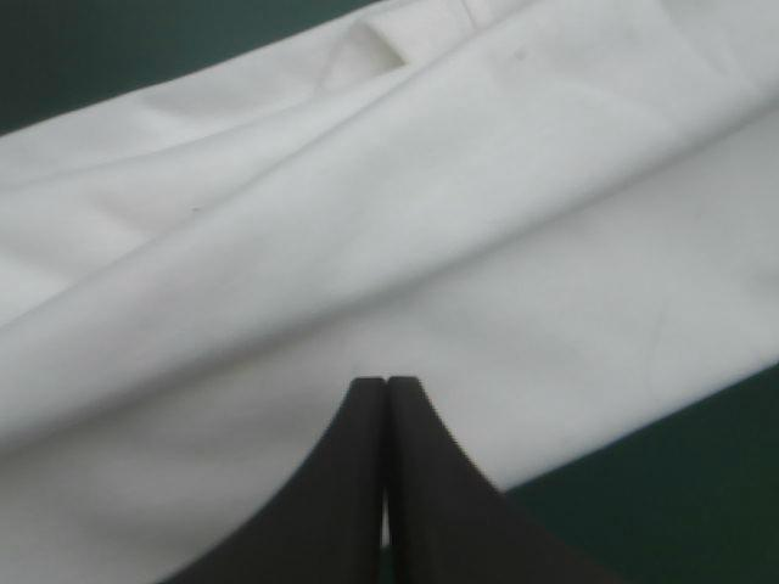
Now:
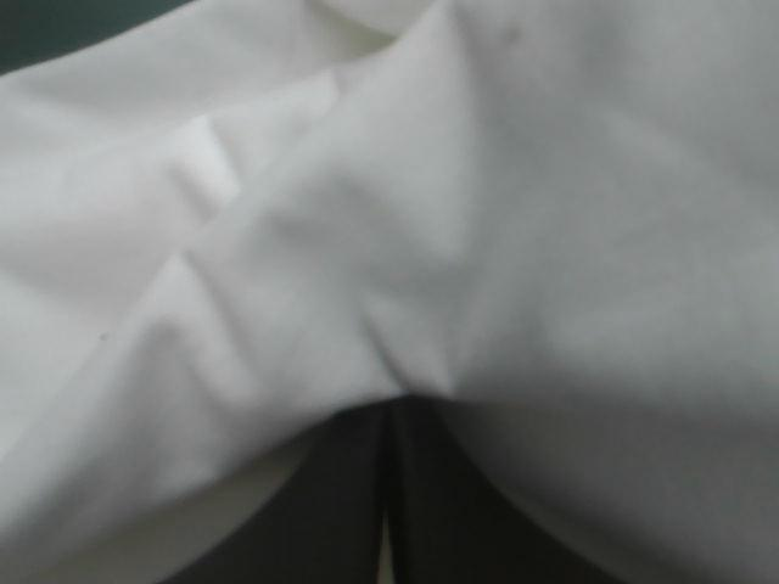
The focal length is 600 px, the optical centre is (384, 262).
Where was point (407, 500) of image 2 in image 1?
on the gripper
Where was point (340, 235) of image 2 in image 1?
[340, 217]
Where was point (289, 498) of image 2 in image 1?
on the gripper
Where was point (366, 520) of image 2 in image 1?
on the gripper
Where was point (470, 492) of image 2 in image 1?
on the gripper
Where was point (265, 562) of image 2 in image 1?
on the gripper
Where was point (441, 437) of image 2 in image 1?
on the gripper
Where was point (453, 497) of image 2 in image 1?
on the gripper
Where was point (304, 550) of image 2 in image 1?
on the gripper
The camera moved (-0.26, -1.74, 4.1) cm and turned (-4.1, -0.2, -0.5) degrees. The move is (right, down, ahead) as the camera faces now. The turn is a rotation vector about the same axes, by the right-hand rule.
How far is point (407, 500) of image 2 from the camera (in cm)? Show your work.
In image 1: it moves with the camera, so can't triangulate
Depth by eye ~ 7.5 cm
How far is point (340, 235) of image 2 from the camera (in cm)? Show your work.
In image 1: (340, 217)
Lens distortion: small
Corrected for the turn = (340, 217) rotated by (4.1, 0.2, 0.5) degrees = (342, 173)
Shift in y = 173 - 235 = -62 px
Pixels from centre = 173 - 262 = -89 px
Depth = (focal length * move down - pixels from centre * move ahead) / shift = (600 * (-1.74) - (-89) * 4.1) / (-62) = (-1044 - (-364.9)) / (-62) = -679.1 / (-62) = 11.0 cm
